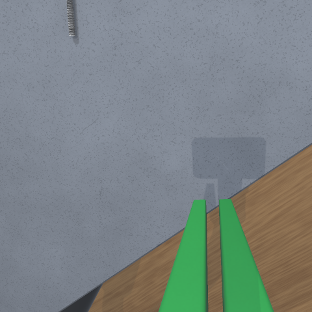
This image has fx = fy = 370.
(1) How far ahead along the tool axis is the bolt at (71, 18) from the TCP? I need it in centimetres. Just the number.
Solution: 11.4
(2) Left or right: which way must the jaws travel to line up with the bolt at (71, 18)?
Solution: left
